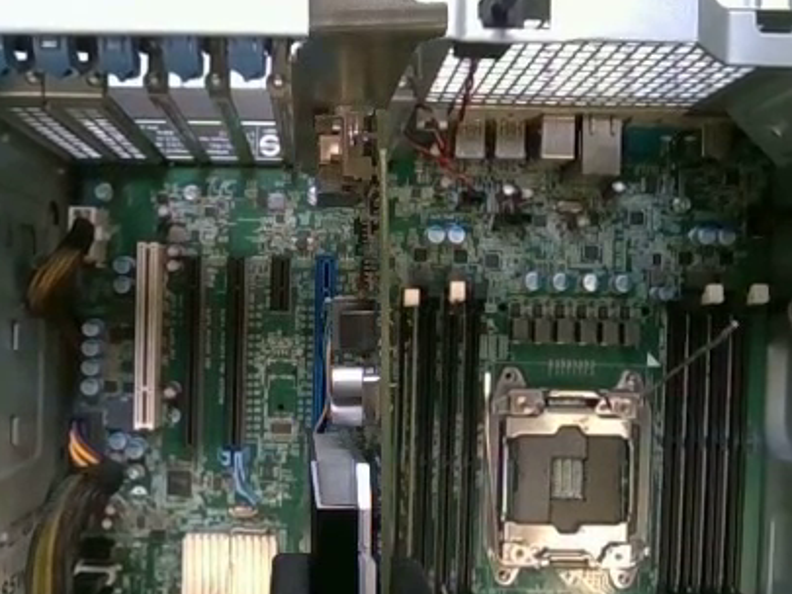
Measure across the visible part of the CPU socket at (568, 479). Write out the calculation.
True size ≈ 8.3 cm
Opposite edges: (567, 566), (570, 388)
Size in the image = sqrt((570 - 567)^2 + (566 - 388)^2) = 178 px
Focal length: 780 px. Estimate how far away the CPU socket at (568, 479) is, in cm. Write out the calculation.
Depth = focal length * true size / size in the image = 780 * 8.3 / 178 = 36.4 cm
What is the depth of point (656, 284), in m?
0.358
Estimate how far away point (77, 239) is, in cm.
30.4
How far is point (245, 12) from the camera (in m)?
0.210
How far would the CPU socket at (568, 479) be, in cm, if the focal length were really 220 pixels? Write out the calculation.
Depth = focal length * true size / size in the image = 220 * 8.3 / 178 = 10.3 cm
